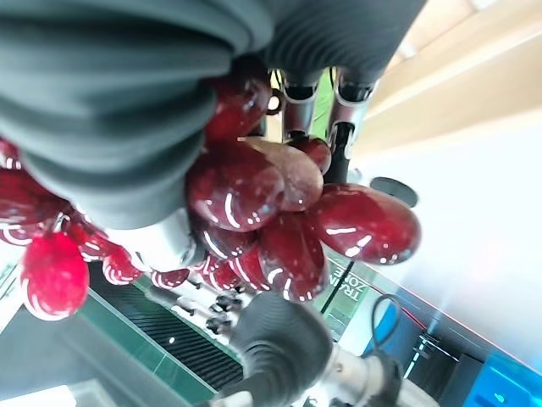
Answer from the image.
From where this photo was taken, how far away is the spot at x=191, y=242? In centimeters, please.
The camera is separated from the spot at x=191, y=242 by 9 centimeters.
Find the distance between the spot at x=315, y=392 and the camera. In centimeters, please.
The distance between the lens and the spot at x=315, y=392 is 25 centimeters.
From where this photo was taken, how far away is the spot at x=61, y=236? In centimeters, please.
Measured from the camera, the spot at x=61, y=236 is 10 centimeters away.
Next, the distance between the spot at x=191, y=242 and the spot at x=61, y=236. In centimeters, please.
The spot at x=191, y=242 and the spot at x=61, y=236 are 5 centimeters apart.
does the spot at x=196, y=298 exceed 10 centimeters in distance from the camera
yes
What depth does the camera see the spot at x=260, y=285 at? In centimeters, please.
Looking through the camera, the spot at x=260, y=285 is about 11 centimeters away.
